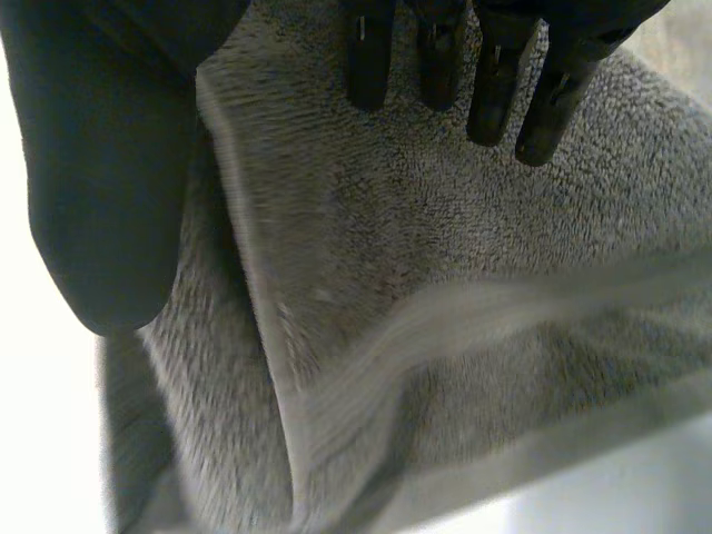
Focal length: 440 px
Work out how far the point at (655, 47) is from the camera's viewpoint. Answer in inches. Close to 21.2 in.
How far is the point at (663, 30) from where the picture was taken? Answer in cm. Somewhere near 52.8 cm.
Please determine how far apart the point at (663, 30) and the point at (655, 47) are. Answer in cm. Around 1.8 cm, point to point.
